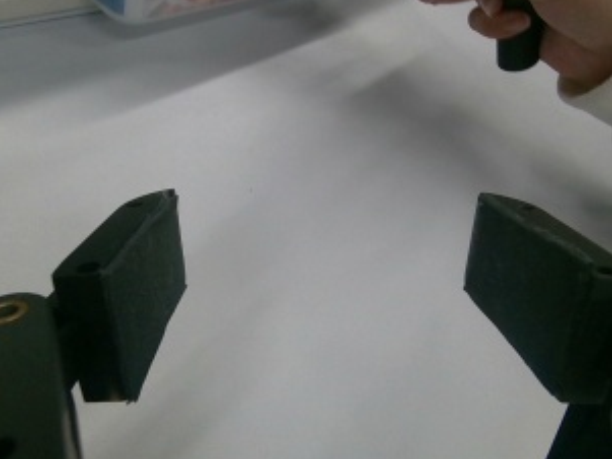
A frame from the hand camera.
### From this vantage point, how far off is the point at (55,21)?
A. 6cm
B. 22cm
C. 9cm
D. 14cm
B. 22cm

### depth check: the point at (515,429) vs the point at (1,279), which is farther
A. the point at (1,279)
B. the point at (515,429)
B. the point at (515,429)

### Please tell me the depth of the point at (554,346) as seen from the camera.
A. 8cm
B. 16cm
A. 8cm

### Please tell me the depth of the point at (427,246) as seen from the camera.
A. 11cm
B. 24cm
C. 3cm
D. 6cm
B. 24cm

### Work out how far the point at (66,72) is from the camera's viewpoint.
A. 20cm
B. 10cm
A. 20cm

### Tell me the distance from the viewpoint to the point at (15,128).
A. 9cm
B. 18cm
B. 18cm

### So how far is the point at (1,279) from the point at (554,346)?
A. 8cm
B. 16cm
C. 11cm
B. 16cm

